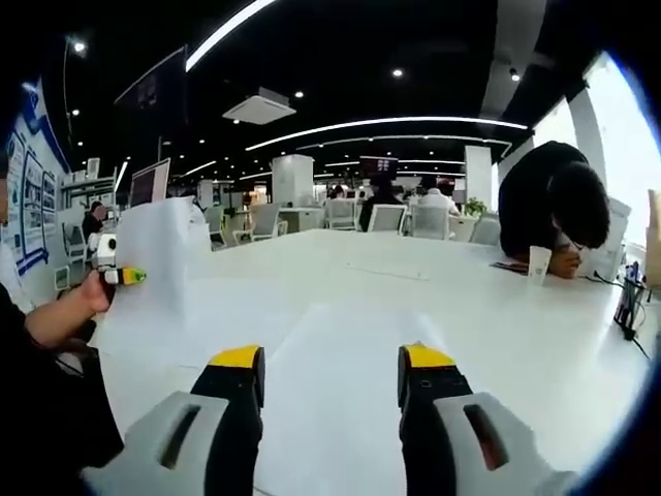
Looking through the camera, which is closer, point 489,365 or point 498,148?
point 489,365

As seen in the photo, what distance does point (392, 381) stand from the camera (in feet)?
0.617

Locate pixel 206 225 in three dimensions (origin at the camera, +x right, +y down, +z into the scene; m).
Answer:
(-1.345, -0.272, 2.057)

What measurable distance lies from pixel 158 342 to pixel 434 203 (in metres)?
2.653

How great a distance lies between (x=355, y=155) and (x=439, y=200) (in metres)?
3.838

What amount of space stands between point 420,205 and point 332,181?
3754mm

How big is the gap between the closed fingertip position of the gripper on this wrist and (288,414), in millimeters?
103

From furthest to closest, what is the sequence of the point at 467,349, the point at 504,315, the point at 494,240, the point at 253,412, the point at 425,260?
the point at 494,240 → the point at 425,260 → the point at 504,315 → the point at 467,349 → the point at 253,412

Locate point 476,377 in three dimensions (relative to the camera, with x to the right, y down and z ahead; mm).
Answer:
(158, 138, 167)

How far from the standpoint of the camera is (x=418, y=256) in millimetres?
676

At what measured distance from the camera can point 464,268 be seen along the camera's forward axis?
1.781 ft

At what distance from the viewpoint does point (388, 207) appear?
2117mm

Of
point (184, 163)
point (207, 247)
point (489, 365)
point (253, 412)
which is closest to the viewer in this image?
point (253, 412)

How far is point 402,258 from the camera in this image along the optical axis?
2.157ft

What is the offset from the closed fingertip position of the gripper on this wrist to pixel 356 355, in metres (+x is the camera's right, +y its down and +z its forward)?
(0.019, 0.068, 0.107)

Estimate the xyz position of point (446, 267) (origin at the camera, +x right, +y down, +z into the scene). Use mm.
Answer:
(330, 46, 559)

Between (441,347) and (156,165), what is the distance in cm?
107.3

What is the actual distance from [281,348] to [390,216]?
207.7cm

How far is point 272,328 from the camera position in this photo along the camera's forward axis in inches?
11.64

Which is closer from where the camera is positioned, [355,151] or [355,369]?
[355,369]

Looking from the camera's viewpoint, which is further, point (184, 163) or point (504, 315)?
point (184, 163)

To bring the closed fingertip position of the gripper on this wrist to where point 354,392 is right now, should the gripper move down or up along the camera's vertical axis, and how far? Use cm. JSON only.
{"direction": "down", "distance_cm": 8.1}

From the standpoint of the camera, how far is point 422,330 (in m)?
0.280

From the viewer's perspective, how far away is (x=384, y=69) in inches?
88.68

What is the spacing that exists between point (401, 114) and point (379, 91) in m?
0.989

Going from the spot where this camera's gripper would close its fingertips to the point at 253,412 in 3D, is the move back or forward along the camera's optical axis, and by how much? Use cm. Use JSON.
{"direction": "back", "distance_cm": 6.5}

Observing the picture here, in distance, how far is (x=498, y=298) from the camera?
0.343 metres
